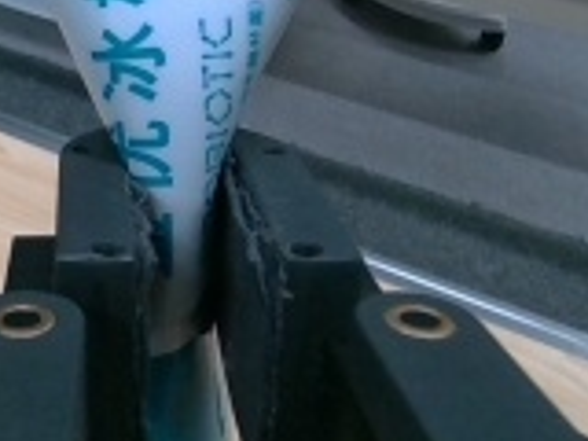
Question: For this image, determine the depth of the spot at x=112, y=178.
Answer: around 8.9 centimeters

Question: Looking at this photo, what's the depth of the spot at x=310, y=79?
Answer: around 175.3 centimeters

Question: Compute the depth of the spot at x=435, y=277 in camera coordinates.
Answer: around 138.4 centimeters

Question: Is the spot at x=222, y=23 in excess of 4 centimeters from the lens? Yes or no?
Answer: yes

